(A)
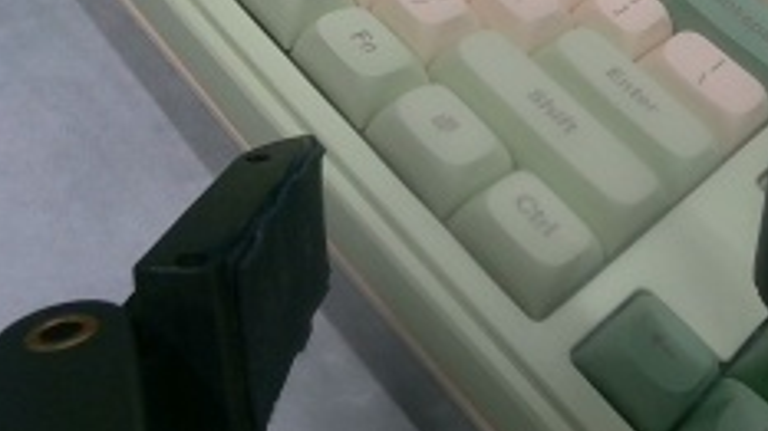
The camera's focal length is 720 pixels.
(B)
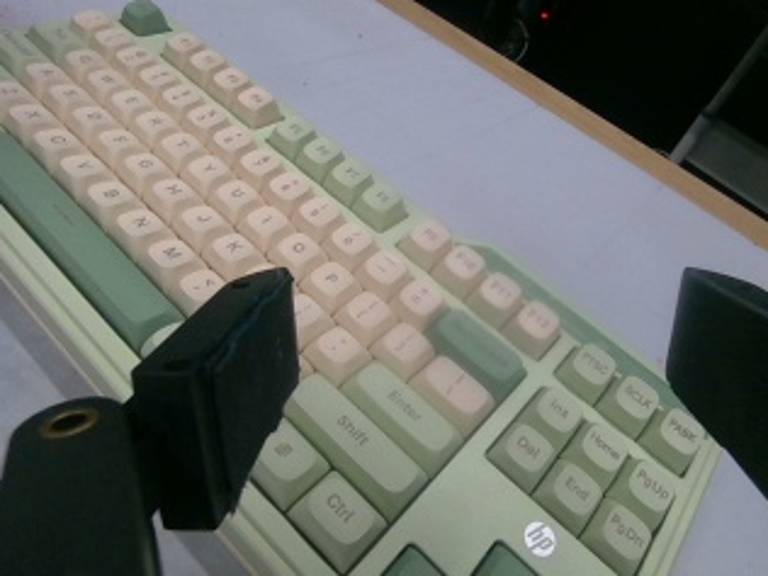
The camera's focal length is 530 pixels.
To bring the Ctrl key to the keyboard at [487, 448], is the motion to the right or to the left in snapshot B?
right
